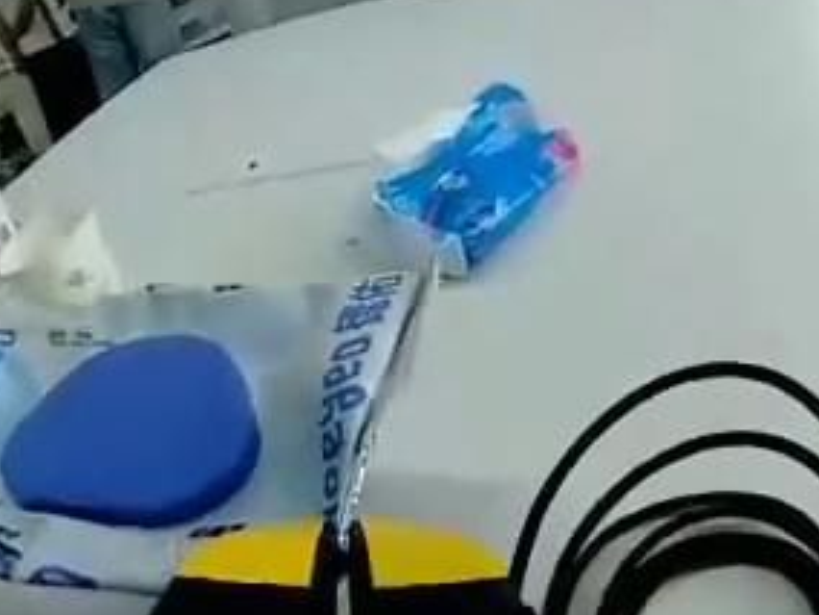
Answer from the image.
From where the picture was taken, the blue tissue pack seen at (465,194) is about 34 cm away.
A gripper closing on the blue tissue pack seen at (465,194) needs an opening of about 7 cm.
